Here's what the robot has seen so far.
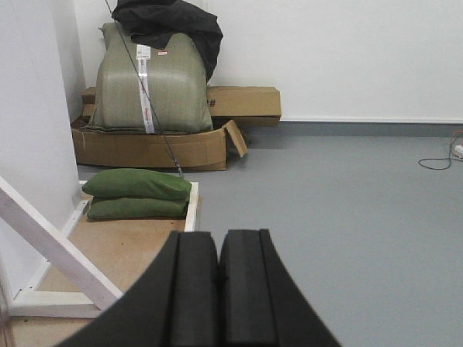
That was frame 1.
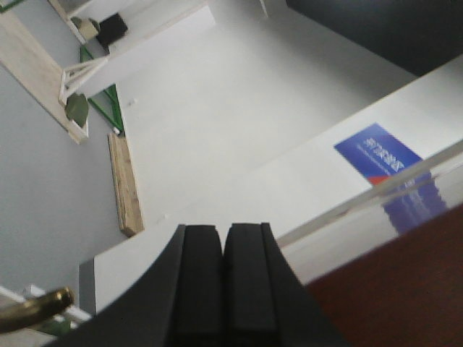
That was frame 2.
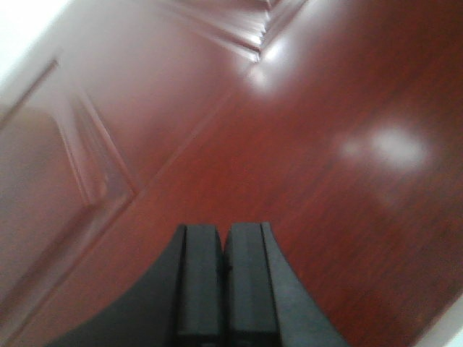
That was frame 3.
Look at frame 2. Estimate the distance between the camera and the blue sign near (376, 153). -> 6.9 feet or so.
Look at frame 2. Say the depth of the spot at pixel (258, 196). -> It's 7.2 feet away.
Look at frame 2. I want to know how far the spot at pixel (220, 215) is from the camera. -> Depth: 7.2 feet.
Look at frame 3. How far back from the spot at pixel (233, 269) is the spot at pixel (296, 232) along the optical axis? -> It's 0.3 feet farther away.
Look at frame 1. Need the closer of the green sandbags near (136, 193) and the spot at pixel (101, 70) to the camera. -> The green sandbags near (136, 193) are closer to the camera.
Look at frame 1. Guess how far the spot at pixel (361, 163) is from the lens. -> It's about 7.8 feet away.
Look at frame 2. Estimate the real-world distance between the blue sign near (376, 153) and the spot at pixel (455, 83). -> Around 2.2 feet.
